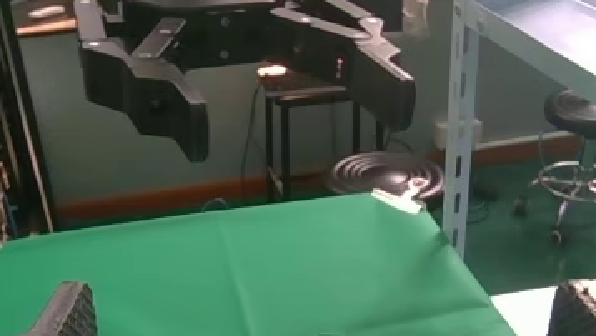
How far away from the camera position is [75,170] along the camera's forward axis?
2.486 meters

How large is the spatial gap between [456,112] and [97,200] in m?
1.967

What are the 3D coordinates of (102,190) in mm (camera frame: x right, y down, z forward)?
(-684, 82, 2537)

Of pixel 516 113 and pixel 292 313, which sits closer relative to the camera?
pixel 292 313

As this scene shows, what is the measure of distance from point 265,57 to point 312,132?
2.221 meters

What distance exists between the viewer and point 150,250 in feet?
2.781

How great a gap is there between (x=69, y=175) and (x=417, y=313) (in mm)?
1979

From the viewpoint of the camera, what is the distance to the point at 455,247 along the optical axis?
0.854 m

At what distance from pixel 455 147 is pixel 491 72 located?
2035mm

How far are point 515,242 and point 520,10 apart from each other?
186.9cm

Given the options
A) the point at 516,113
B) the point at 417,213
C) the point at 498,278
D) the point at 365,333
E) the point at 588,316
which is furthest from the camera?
the point at 516,113

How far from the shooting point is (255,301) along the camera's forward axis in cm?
75.3

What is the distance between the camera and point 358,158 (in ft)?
7.207

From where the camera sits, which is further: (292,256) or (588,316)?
(292,256)

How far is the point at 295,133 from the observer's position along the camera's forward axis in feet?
8.466

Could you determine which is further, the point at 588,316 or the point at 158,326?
the point at 158,326

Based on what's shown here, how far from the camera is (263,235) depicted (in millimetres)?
873

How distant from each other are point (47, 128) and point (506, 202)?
1.631m

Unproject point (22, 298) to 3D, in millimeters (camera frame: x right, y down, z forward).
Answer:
(-299, 142, 770)

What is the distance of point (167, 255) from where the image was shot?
2.746 feet

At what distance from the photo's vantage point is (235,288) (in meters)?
0.775

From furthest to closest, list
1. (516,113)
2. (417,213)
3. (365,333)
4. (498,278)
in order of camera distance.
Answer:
(516,113) > (498,278) > (417,213) > (365,333)

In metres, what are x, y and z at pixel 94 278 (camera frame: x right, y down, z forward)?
(-0.228, 0.124, 0.798)
